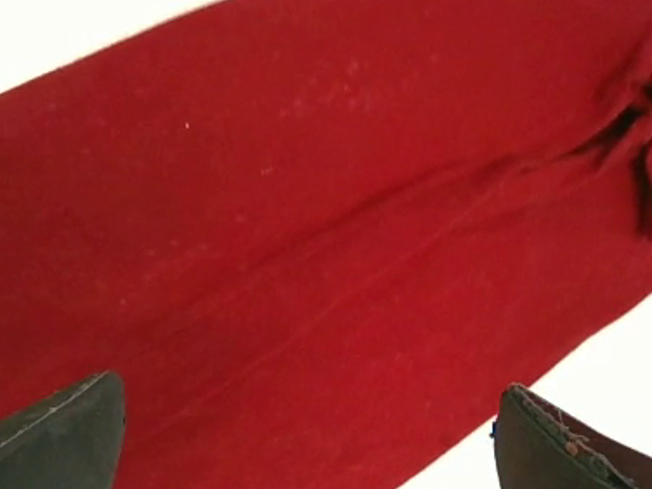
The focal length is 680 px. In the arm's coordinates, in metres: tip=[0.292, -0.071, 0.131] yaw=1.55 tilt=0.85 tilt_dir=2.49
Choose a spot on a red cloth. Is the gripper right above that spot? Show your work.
Red cloth: pixel (300, 205)
Going straight down, the gripper lands at: (137, 299)
Error right in the image ≈ 0.067 m
Error up in the image ≈ 0.031 m
Image right, in the arm's axes = (cos(yaw), sin(yaw)) = (cos(1.55), sin(1.55)) = (0.021, 1.000)
Image up, in the arm's axes = (-sin(yaw), cos(yaw)) = (-1.000, 0.021)
Move = error right × image right + error up × image up = 0.067 × (0.021, 1.000) + 0.031 × (-1.000, 0.021) = (-0.030, 0.068) m
Goal = tip + move = (0.292, -0.071) + (-0.030, 0.068) = (0.262, -0.003) m
Length of the move = √((-0.030)² + 0.068²) = 0.074 m
Lined up (within 0.02 m)? 0.074 ≥ 0.02, so no
